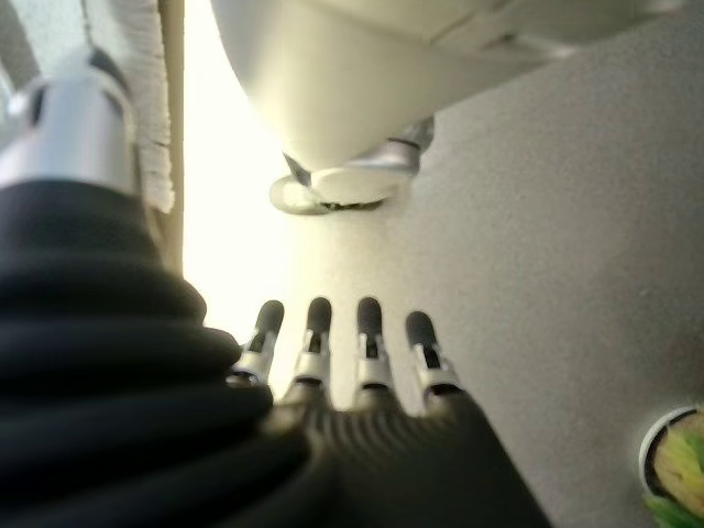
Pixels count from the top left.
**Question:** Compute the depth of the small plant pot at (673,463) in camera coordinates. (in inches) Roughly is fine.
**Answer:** roughly 21 in

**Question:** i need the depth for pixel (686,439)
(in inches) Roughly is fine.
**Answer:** roughly 20 in

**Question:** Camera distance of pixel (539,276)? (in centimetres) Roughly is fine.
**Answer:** roughly 59 cm

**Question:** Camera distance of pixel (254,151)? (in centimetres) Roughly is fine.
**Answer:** roughly 57 cm

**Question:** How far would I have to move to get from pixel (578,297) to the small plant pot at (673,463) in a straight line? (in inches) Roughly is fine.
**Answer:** roughly 11 in

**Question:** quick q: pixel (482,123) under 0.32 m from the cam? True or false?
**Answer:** false

